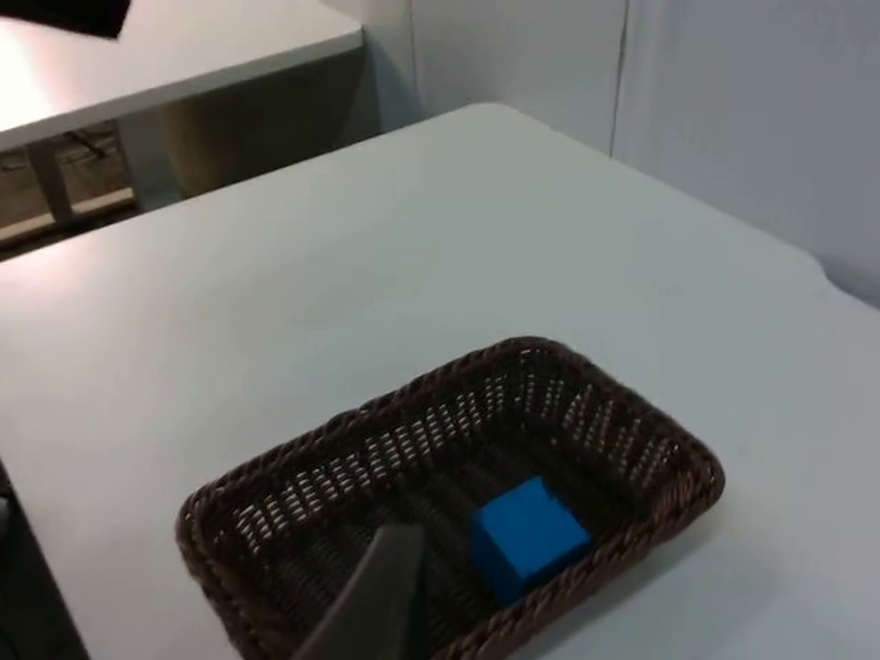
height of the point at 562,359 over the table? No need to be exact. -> Approximately 6 cm
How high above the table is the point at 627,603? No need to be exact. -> Approximately 0 cm
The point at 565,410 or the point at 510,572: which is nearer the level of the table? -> The point at 565,410
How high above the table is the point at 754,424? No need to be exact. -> Approximately 0 cm
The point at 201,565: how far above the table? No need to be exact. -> Approximately 7 cm
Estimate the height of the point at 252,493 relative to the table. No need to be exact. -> Approximately 5 cm
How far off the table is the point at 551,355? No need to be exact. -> Approximately 6 cm
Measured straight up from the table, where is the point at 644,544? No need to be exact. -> Approximately 7 cm
